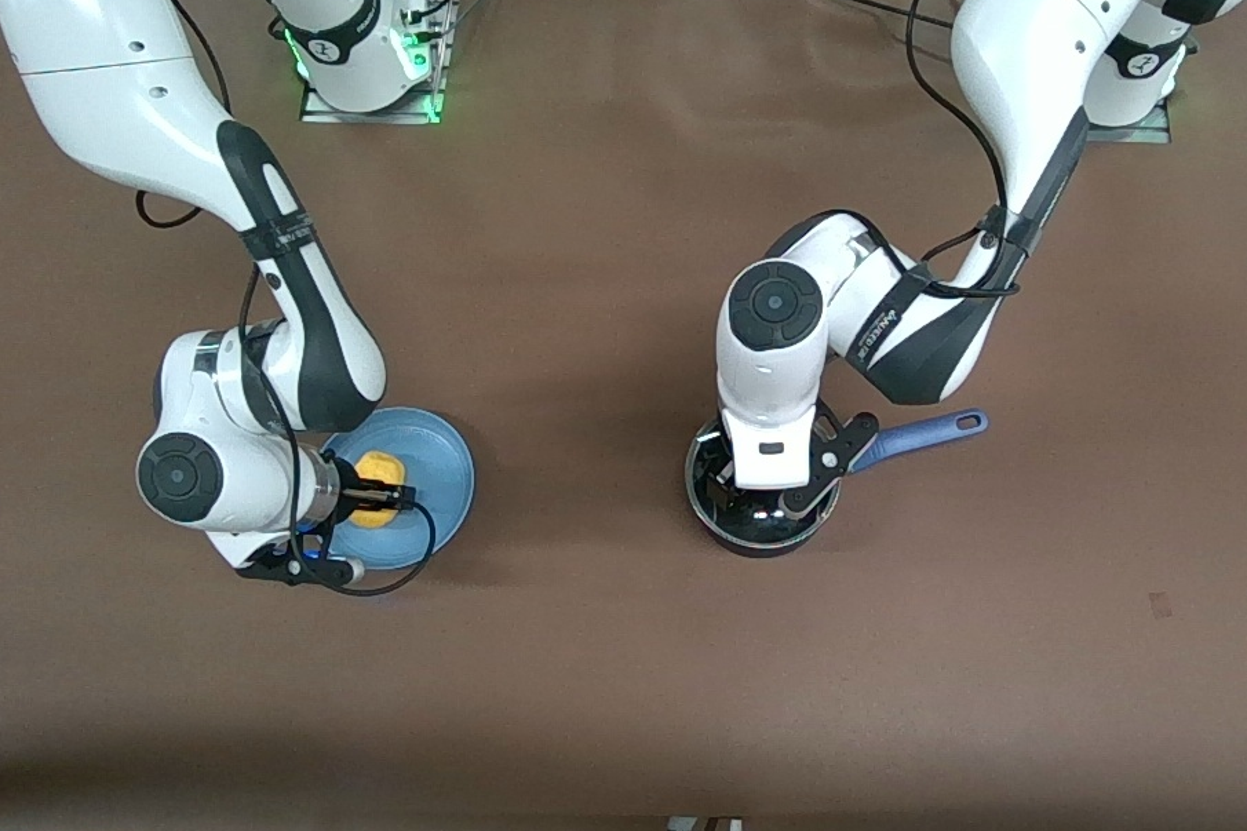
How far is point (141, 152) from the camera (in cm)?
65.5
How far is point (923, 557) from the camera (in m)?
1.06
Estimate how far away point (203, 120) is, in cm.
67.1
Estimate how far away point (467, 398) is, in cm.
112.3
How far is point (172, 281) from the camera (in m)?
1.18
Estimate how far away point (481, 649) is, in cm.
102.4
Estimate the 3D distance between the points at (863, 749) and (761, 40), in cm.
95.7
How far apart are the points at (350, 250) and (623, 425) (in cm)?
44.3
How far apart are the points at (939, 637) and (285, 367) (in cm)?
73.0
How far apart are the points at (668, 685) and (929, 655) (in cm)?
29.7
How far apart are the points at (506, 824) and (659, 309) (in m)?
0.63
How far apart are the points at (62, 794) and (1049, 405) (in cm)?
120.7
